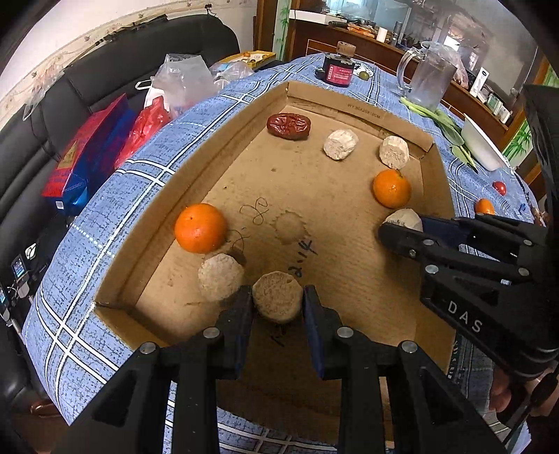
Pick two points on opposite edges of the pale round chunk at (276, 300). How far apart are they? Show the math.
Real size ≈ 2.8 cm
Edges: (273, 323), (280, 271)
Apparent size = √((280 - 273)² + (323 - 271)²) = 52 px
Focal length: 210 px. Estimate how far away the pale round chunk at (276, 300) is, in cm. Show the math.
Distance from the camera = focal length × real size / apparent size = 210 × 2.8 / 52 = 11.3 cm
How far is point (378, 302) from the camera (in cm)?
13.2
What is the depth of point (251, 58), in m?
0.86
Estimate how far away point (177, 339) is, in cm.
11.0
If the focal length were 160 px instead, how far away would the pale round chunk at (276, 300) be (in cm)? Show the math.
Distance from the camera = focal length × real size / apparent size = 160 × 2.8 / 52 = 8.6 cm
